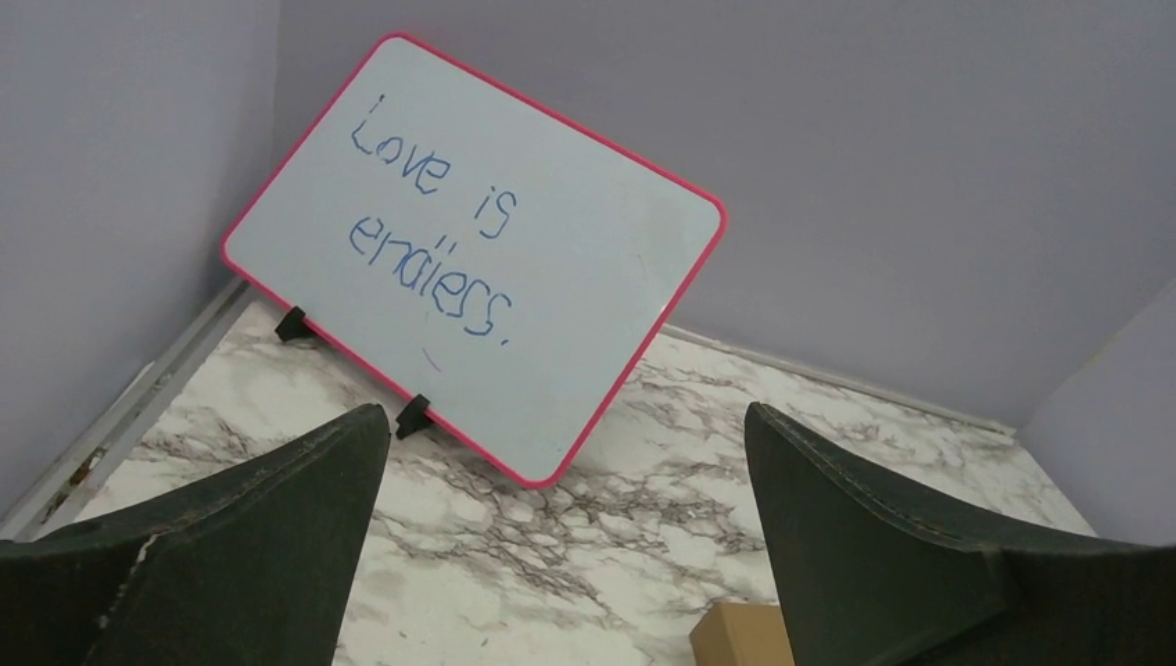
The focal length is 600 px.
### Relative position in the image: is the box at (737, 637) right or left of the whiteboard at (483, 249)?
Right.

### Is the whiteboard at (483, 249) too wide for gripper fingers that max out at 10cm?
Yes.

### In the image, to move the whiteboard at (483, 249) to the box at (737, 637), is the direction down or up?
Down.

